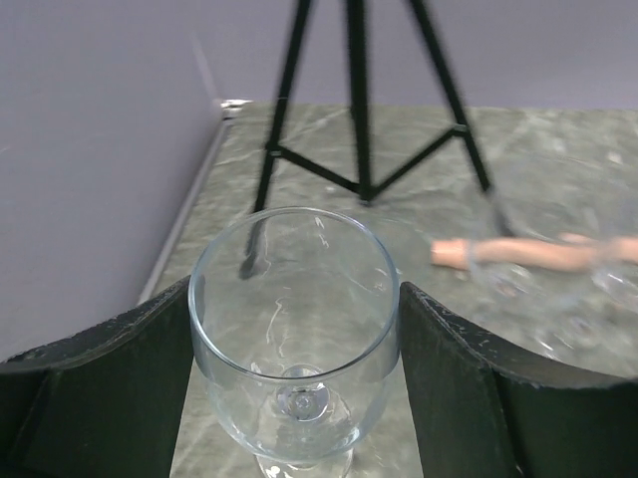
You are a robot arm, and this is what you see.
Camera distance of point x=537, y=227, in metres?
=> 0.419
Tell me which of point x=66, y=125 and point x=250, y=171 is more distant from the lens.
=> point x=250, y=171
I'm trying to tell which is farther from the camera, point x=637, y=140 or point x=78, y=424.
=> point x=637, y=140
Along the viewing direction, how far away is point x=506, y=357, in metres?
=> 0.078
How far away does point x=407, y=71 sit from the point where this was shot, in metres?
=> 0.523
